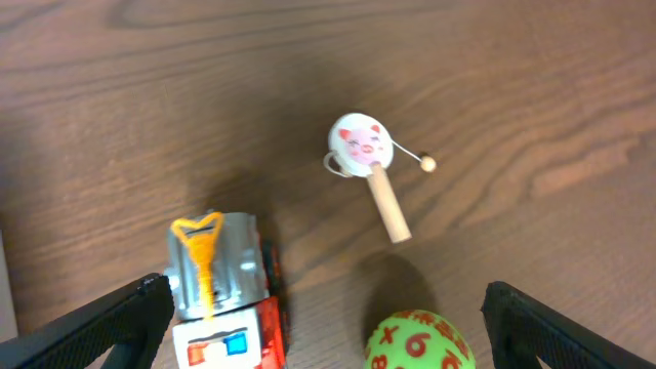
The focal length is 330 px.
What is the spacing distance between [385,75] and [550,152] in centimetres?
15.6

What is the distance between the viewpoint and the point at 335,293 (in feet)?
0.777

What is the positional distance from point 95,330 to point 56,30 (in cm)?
30.6

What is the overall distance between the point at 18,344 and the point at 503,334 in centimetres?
10.6

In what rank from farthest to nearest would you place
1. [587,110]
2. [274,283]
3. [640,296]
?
[587,110]
[640,296]
[274,283]

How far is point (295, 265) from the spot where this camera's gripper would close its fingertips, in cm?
14.8

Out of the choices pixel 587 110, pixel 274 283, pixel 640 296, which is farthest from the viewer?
pixel 587 110

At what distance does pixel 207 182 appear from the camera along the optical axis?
24.8 centimetres

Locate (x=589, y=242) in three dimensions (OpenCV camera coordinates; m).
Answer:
(0.212, 0.048, 0.264)

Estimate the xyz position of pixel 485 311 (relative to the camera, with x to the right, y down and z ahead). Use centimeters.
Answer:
(4.7, 3.8, 9.7)

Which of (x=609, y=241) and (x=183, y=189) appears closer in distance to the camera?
(x=183, y=189)

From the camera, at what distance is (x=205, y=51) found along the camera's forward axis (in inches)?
10.87

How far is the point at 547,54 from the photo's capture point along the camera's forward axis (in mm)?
308

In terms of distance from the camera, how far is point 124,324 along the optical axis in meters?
0.075

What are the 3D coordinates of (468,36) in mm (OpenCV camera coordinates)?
(133, -136, 305)

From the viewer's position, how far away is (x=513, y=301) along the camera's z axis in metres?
0.082

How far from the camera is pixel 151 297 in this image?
8.7cm

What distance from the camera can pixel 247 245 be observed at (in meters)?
0.181

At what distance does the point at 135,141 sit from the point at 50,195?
68 millimetres

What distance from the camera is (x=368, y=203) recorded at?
0.256 metres

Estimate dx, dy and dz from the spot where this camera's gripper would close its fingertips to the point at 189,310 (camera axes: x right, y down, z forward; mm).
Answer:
(-66, 27, 65)

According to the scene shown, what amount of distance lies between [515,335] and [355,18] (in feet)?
0.938

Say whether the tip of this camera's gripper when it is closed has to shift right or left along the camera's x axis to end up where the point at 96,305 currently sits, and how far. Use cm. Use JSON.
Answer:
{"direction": "left", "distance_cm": 5.2}

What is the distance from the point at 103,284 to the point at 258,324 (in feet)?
0.427

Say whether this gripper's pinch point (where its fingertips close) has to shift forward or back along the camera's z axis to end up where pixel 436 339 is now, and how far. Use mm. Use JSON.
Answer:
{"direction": "forward", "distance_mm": 84}

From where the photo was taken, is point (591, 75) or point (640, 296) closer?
point (640, 296)

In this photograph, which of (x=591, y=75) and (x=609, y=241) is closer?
(x=609, y=241)
